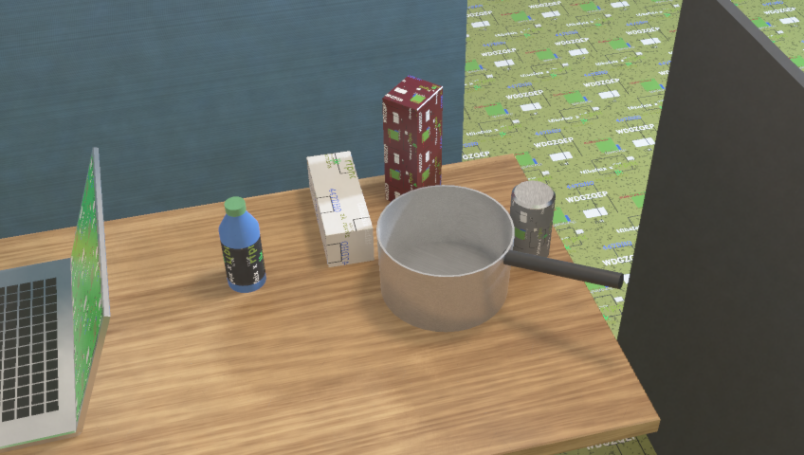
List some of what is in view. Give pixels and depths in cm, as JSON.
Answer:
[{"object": "box", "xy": [412, 136], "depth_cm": 154.8}, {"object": "can", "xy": [532, 217], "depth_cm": 147.9}]

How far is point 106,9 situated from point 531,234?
0.854m

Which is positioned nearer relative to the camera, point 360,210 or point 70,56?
point 360,210

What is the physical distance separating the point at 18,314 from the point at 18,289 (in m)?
0.053

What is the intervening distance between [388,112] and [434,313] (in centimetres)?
33.4

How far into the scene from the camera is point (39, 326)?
1448 millimetres

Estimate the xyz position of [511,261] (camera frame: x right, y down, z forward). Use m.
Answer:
(0.154, 0.047, 1.398)

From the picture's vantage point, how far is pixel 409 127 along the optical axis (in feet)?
5.055

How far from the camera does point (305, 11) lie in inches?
72.88

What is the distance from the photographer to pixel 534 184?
1505 mm

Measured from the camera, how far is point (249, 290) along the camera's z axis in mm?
1510

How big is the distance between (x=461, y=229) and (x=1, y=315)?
0.701 m

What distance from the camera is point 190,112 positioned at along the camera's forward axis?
6.333 ft

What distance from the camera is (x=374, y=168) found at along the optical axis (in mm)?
2133

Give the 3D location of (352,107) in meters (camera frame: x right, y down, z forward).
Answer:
(-0.101, -0.243, 2.017)

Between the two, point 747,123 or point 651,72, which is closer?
point 747,123

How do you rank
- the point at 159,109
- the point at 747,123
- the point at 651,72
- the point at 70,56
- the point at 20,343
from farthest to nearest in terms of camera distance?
the point at 651,72 > the point at 159,109 > the point at 70,56 > the point at 747,123 > the point at 20,343

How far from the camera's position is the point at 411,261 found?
1.554m
